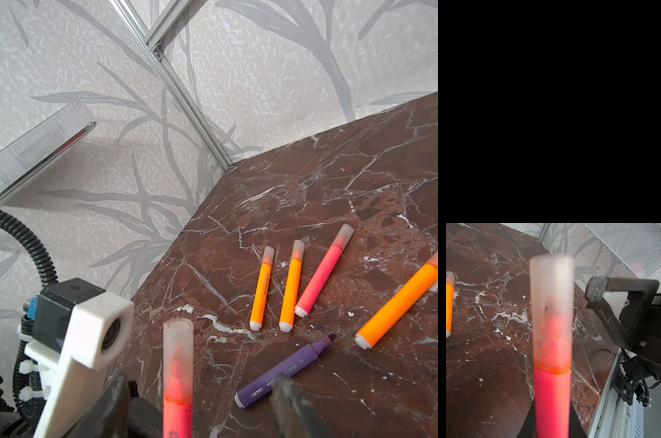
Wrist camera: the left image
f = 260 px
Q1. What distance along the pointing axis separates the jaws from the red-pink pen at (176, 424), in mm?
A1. 16 millimetres.

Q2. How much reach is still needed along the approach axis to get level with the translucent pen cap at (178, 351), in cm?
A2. 3.3 centimetres.

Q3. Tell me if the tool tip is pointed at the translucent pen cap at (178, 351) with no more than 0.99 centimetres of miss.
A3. No.

